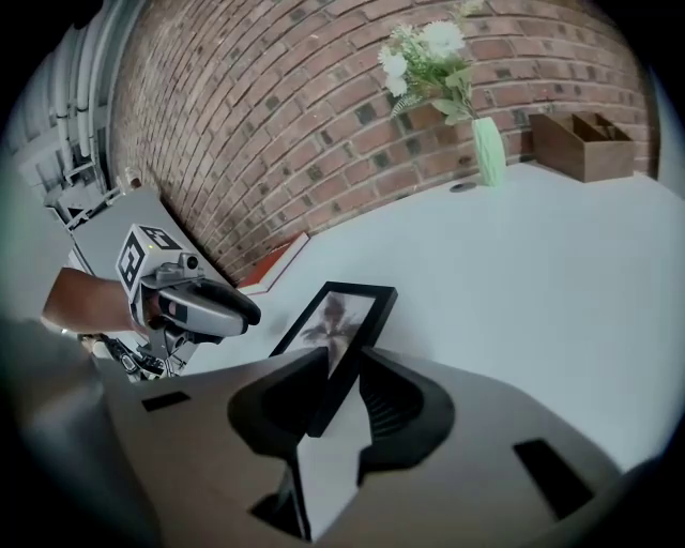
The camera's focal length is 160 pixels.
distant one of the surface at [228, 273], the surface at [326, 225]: The surface at [228, 273]
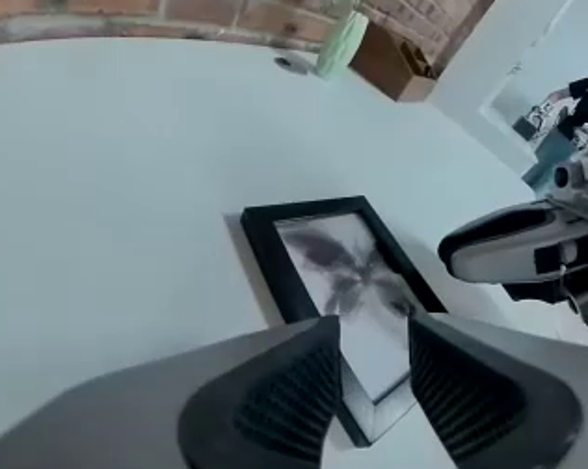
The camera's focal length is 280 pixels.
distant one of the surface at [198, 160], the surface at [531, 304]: The surface at [531, 304]
